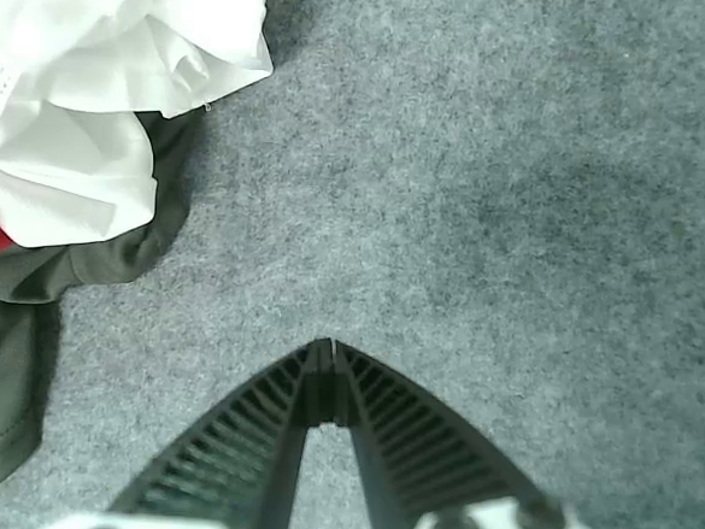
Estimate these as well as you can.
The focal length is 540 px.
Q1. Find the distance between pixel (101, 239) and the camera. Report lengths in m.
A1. ~0.192 m.

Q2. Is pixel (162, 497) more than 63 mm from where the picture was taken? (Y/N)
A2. Y.

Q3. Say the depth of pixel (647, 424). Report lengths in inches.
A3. ~7.8 in.

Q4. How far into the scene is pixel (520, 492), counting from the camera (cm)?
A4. ~8.0 cm.

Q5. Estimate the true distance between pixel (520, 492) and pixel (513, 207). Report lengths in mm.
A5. ~142 mm.

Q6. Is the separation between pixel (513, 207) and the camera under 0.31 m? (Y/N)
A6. Y.

